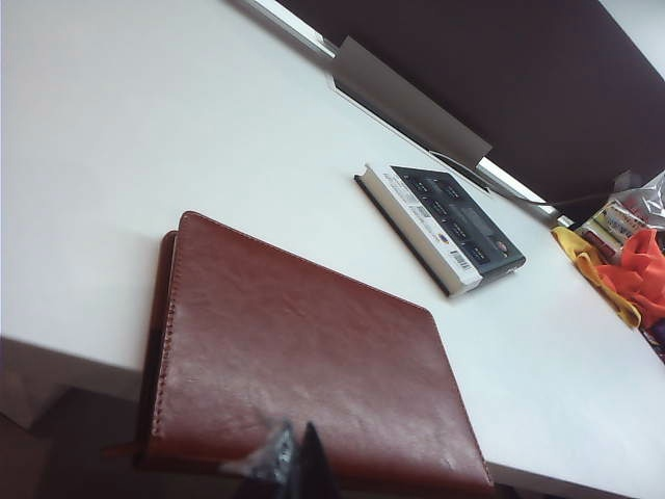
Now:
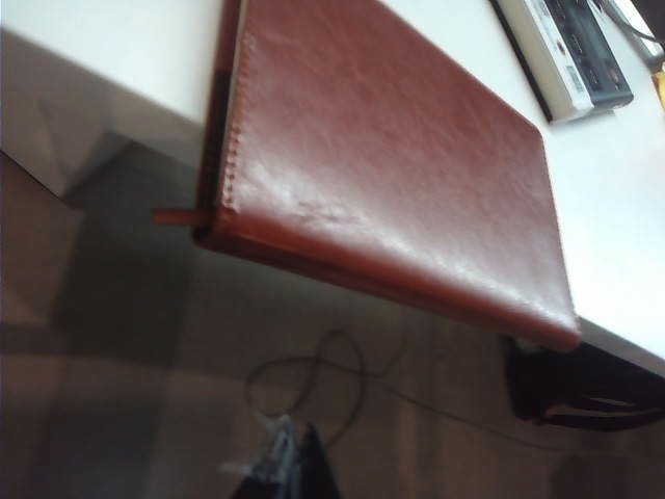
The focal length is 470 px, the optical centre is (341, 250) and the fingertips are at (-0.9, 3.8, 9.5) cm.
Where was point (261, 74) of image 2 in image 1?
[182, 329]
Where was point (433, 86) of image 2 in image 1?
[325, 301]
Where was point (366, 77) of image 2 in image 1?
[267, 309]
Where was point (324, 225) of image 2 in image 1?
[237, 433]
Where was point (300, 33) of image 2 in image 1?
[213, 291]
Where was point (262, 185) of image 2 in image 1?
[184, 412]
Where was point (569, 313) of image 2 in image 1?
[478, 465]
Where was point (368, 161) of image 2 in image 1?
[273, 373]
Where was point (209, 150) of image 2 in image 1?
[145, 391]
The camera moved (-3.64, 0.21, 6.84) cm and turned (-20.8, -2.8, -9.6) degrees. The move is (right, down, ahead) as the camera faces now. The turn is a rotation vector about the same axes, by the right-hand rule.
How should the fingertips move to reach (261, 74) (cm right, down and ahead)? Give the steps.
Match in image 1: (182, 329)
Lens distortion: small
Corrected for the turn = (182, 329) rotated by (20.8, 2.8, 9.6) degrees = (209, 131)
Parallax in y = 131 - 74 = 57 px
Pixels from centre = 131 - 250 = -119 px
Depth = (focal length * move down - pixels from centre * move ahead) / parallax = (470 * 0.21 - (-119) * 6.84) / 57 = (98.7 - (-813.96)) / 57 = 912.66 / 57 = 16.0 cm
Right of the camera = (x - centre x) * depth / focal length = (261 - 341) * 16.0 / 470 = -2.7 cm
Down from the camera = (y - centre y) * depth / focal length = (74 - 250) * 16.0 / 470 = -6.0 cm
Offset = (right, down, depth) - fingertips = (-2.7, -6.0, 16.0) - (-0.9, 3.8, 9.5) = (-1.8, -9.8, 6.5) cm
Would the fingertips close on that exact spot? no
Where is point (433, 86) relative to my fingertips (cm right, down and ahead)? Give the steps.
Match in image 1: (325, 301)
Lens distortion: small
Corrected for the turn = (325, 301) rotated by (20.8, 2.8, 9.6) degrees = (354, 127)
Parallax in x = 354 - 433 = -79 px
Pixels from centre = 354 - 341 = 13 px
Depth = (focal length * move right - pixels from centre * move ahead) / parallax = (470 * (-3.64) - 13 * 6.84) / (-79) = (-1710.8 - 88.92) / (-79) = -1799.72 / (-79) = 22.8 cm
Right of the camera = (x - centre x) * depth / focal length = (433 - 341) * 22.8 / 470 = 4.5 cm
Down from the camera = (y - centre y) * depth / focal length = (86 - 250) * 22.8 / 470 = -8.0 cm
Offset = (right, down, depth) - fingertips = (4.5, -8.0, 22.8) - (-0.9, 3.8, 9.5) = (5.4, -11.8, 13.3) cm
Would the fingertips close on that exact spot? no
